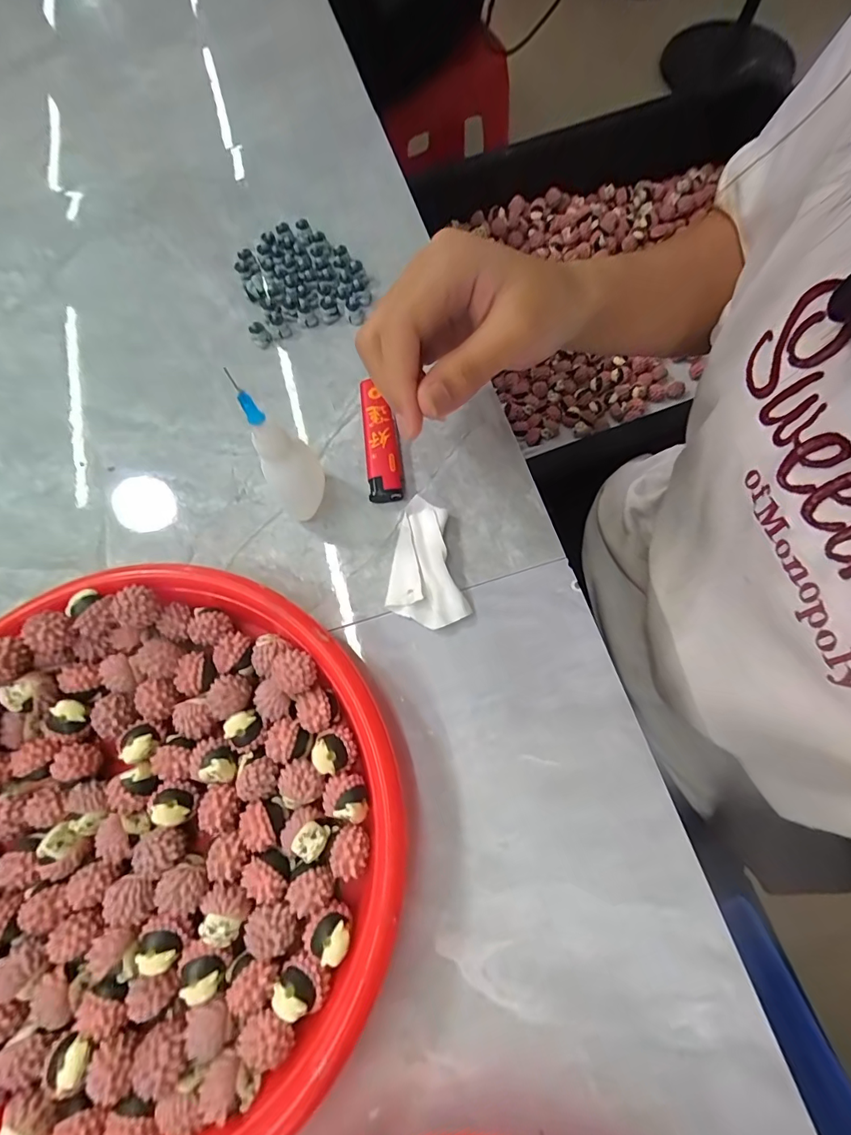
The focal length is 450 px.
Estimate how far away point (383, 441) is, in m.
0.254
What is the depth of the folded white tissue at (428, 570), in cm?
23.8
